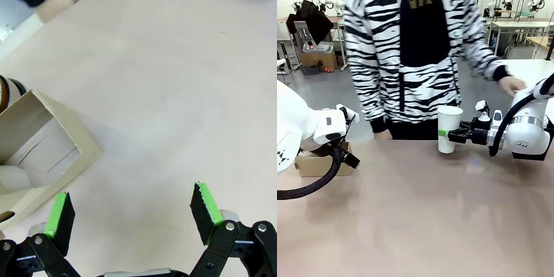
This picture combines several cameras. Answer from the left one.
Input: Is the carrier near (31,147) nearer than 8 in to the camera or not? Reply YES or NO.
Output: NO.
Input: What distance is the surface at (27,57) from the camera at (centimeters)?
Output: 28.9 cm.
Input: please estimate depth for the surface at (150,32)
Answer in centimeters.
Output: 27.8 cm.
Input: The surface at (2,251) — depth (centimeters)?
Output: 7.4 cm.
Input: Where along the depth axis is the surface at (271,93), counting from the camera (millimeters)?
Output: 256 mm.
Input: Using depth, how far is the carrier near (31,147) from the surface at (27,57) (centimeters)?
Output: 14.8 cm.
